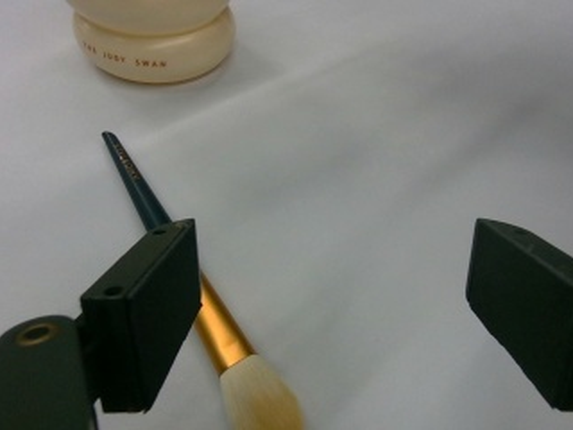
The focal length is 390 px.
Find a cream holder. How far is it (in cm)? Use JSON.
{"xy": [174, 58], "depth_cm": 23.4}
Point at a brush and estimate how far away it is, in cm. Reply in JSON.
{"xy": [258, 396], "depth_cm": 13.2}
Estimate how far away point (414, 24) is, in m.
0.352
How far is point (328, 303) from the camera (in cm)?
17.1
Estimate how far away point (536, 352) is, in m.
0.076
